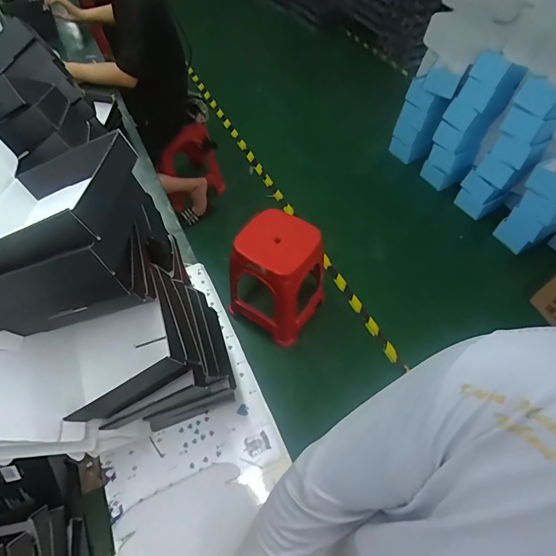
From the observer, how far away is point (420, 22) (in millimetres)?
2061

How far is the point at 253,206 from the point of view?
2124 millimetres

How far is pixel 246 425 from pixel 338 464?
1.212ft

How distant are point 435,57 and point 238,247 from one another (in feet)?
4.432

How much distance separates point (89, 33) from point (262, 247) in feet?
4.201

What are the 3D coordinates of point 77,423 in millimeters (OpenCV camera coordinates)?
(-247, 180, 451)

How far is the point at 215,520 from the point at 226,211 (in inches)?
65.25

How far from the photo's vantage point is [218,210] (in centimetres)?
204.5

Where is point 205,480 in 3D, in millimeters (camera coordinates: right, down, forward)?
(-127, 354, 638)

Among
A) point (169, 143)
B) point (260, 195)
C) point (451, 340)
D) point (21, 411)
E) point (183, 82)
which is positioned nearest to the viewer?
point (21, 411)

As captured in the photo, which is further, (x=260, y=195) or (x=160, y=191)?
(x=260, y=195)

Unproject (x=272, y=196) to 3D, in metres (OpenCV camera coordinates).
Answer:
(-0.032, -0.478, 2.136)

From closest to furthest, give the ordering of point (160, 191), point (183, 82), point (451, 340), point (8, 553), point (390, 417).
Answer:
1. point (390, 417)
2. point (8, 553)
3. point (160, 191)
4. point (183, 82)
5. point (451, 340)

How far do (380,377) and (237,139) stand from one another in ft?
5.840

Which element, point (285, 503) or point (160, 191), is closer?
point (285, 503)

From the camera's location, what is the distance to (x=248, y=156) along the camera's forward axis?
2371 millimetres

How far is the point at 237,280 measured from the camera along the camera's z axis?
152.6cm

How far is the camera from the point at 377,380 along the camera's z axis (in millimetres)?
1539

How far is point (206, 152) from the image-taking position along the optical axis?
1917mm

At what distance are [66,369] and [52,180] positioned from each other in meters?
0.243

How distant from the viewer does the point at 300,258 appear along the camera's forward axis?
52.31 inches

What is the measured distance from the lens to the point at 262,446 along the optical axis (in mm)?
668

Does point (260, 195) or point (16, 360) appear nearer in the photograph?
point (16, 360)
